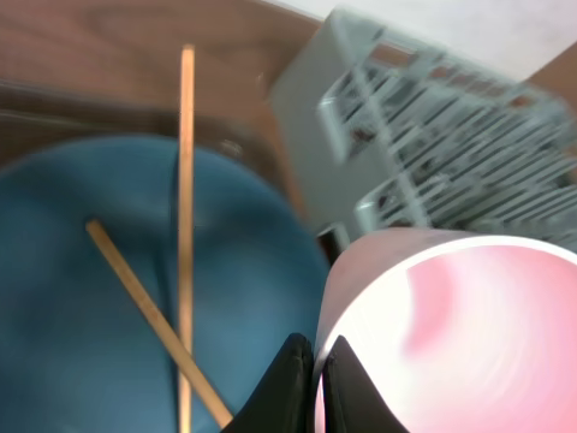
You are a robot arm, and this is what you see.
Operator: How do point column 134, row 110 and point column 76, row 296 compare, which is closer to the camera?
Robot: Point column 76, row 296.
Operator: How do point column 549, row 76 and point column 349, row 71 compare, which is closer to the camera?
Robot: Point column 349, row 71.
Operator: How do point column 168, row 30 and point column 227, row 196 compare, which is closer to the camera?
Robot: Point column 227, row 196.
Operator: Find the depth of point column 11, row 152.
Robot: About 0.240 m.
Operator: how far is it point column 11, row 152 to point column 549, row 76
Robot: About 0.878 m.
